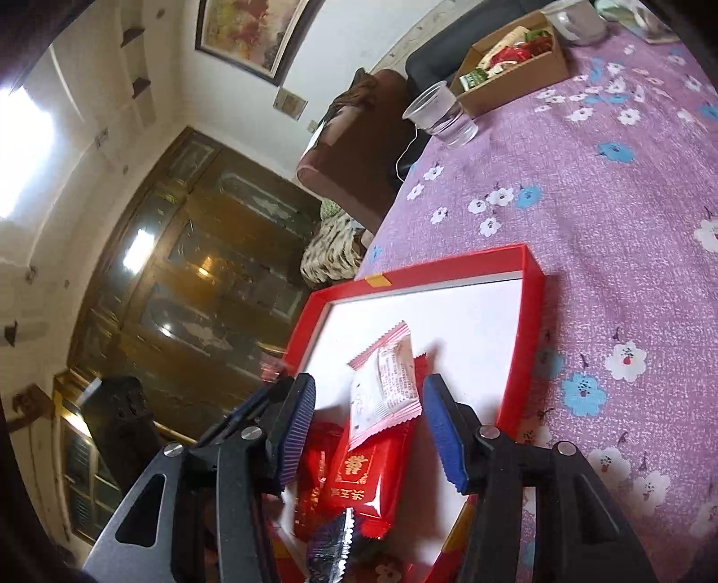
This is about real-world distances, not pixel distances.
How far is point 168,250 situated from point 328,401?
3148 mm

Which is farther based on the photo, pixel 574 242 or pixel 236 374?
pixel 236 374

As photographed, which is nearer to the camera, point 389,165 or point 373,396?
point 373,396

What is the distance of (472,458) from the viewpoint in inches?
2.68

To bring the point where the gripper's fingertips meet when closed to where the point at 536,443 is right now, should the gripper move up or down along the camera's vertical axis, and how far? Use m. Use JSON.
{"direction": "down", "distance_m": 0.025}

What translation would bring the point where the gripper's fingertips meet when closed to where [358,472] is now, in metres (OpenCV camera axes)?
(-0.006, 0.054, 0.004)

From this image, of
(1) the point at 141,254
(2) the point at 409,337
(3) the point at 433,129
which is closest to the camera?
(2) the point at 409,337

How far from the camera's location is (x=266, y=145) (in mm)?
2602

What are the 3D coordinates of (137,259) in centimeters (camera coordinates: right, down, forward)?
(-253.1, -54.6, 224.8)

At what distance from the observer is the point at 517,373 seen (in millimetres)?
104

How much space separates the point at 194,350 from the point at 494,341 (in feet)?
10.374

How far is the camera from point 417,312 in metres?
0.207

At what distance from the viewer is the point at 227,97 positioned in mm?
1897

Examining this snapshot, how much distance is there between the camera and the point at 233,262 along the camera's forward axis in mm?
2795

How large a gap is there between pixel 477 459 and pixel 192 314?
10.389 ft

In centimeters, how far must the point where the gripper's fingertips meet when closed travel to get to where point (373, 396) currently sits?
2.8

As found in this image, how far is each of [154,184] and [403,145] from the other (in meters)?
2.912

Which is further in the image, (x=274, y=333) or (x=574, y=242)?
(x=274, y=333)

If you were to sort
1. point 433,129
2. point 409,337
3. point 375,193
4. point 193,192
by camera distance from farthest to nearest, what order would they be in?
point 193,192, point 375,193, point 433,129, point 409,337

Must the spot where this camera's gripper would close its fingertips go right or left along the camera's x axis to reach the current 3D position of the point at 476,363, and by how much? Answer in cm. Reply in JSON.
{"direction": "right", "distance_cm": 6.1}

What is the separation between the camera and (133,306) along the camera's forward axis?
87.97 inches

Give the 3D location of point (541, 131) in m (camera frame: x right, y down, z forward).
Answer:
(0.156, -0.159, 0.171)

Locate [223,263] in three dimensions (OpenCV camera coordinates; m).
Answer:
(-1.579, -0.500, 2.742)

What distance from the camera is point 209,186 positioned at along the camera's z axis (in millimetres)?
2609

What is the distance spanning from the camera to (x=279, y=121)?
2151mm

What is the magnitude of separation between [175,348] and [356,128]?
9.079 ft

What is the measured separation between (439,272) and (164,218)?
3.351 meters
